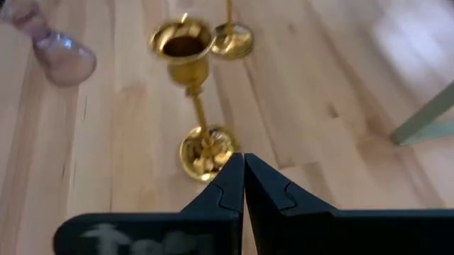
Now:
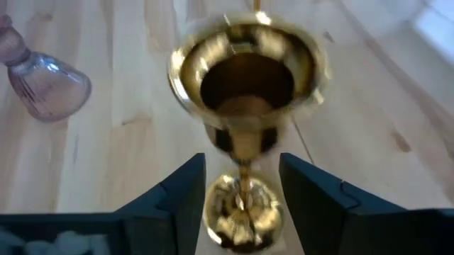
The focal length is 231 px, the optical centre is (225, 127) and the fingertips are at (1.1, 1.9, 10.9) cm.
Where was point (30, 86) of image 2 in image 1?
[49, 57]
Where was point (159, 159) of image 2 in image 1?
[151, 116]
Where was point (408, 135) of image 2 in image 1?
[338, 106]
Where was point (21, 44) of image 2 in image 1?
[45, 24]
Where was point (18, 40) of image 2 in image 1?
[42, 21]
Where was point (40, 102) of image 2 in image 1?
[56, 70]
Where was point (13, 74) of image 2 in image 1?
[37, 47]
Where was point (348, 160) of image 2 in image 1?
[291, 122]
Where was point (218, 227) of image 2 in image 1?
[194, 167]
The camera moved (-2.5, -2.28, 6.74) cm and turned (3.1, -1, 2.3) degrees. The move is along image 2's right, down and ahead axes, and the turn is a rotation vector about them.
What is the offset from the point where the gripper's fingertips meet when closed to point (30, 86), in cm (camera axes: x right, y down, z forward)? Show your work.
In image 1: (49, 57)
Lens distortion: small
Corrected for the turn = (49, 57) rotated by (-3.1, 1, -2.3) degrees = (55, 78)
Shift in x = 55 - 30 = 25 px
Pixels from centre = 55 - 225 = -170 px
Depth = (focal length · move right - pixels from centre · move ahead) / shift = (231 · (-2.5) - (-170) · 6.74) / 25 = (-577.5 - (-1145.8)) / 25 = 568.3 / 25 = 22.7 cm
Right of the camera ≈ -19.4 cm
Down from the camera ≈ -4.2 cm
Offset = (right, down, depth) - fingertips = (-19.4, -4.2, 22.7) - (1.1, 1.9, 10.9) = (-20.5, -6.1, 11.8) cm
If I closed now, would that point be between the fingertips? no
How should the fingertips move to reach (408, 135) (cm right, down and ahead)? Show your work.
In image 1: (338, 106)
Lens distortion: small
Corrected for the turn = (338, 106) rotated by (-3.1, 1, -2.3) degrees = (342, 114)
Shift in x = 342 - 408 = -66 px
Pixels from centre = 342 - 225 = 117 px
Depth = (focal length · move right - pixels from centre · move ahead) / shift = (231 · (-2.5) - 117 · 6.74) / (-66) = (-577.5 - 788.58) / (-66) = -1366.08 / (-66) = 20.7 cm
Right of the camera ≈ 16.7 cm
Down from the camera ≈ 0.7 cm
Offset = (right, down, depth) - fingertips = (16.7, 0.7, 20.7) - (1.1, 1.9, 10.9) = (15.6, -1.2, 9.8) cm
If I closed now, would that point be between the fingertips? no
